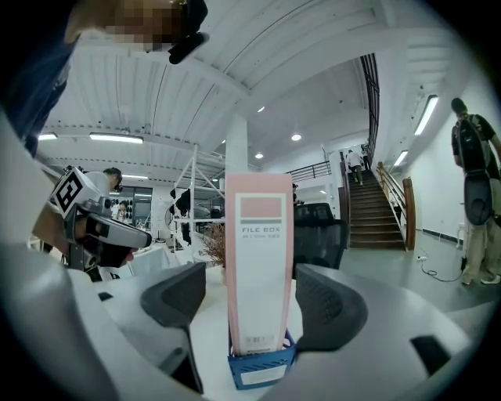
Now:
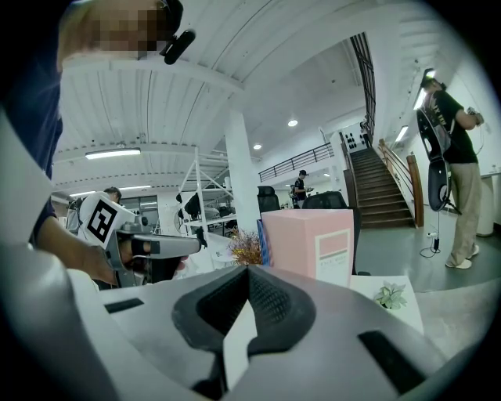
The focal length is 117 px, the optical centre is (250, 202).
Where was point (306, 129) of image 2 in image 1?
[308, 145]
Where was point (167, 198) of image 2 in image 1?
[162, 192]
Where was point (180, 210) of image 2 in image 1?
[172, 205]
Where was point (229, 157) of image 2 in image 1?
[227, 159]
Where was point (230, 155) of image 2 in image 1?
[228, 157]
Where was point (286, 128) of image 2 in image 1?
[289, 141]
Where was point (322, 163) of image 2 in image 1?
[319, 179]
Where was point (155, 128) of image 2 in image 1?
[161, 121]
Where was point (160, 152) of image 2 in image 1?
[162, 145]
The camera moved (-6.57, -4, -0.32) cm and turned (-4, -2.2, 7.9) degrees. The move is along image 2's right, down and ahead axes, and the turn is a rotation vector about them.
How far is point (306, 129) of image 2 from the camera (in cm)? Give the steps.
Match in image 1: (308, 145)
Lens distortion: too large to triangulate
Estimated depth ≈ 525.2 cm
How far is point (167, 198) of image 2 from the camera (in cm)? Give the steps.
Match in image 1: (162, 192)
Lens distortion: too large to triangulate
Estimated depth ≈ 480.2 cm
